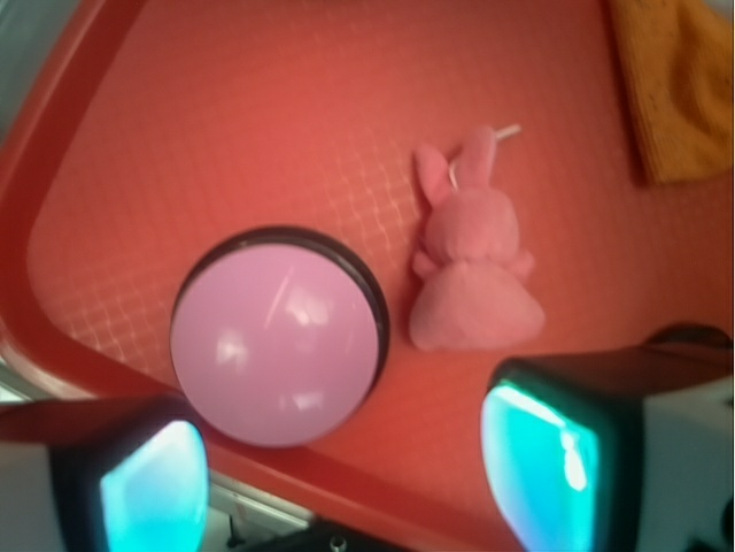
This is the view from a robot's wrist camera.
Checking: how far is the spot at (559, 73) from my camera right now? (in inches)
about 6.6 in
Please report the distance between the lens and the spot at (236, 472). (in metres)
about 0.150 m
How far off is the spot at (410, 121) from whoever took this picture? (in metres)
about 0.163 m
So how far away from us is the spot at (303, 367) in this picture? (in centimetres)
about 12.7 cm
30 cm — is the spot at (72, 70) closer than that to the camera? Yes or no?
yes
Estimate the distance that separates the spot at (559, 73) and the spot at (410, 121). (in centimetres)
about 7.7 cm
